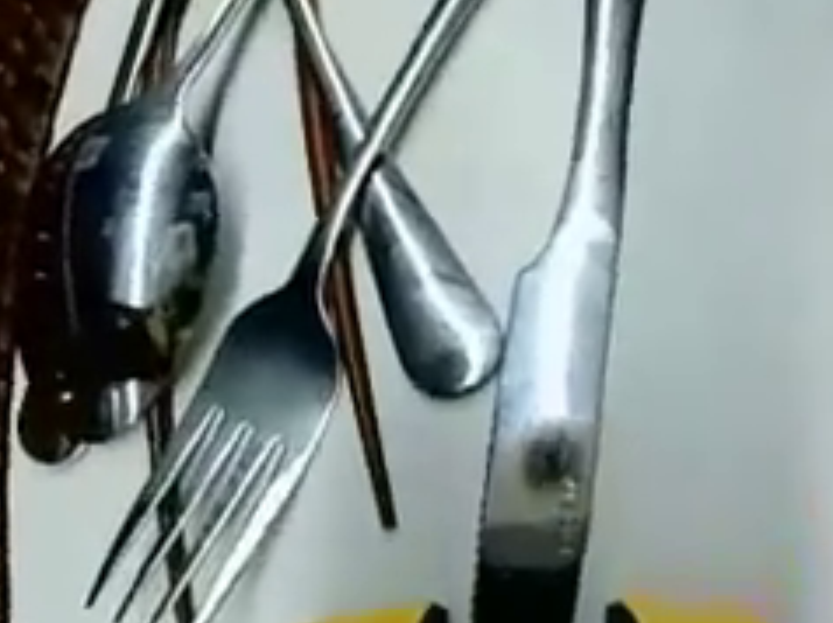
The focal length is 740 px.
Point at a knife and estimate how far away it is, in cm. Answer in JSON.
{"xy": [537, 516], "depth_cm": 13.0}
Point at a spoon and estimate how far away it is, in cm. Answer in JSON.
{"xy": [124, 246], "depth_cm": 13.4}
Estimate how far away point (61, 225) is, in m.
0.134
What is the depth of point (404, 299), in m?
0.142
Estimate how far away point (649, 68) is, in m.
0.155
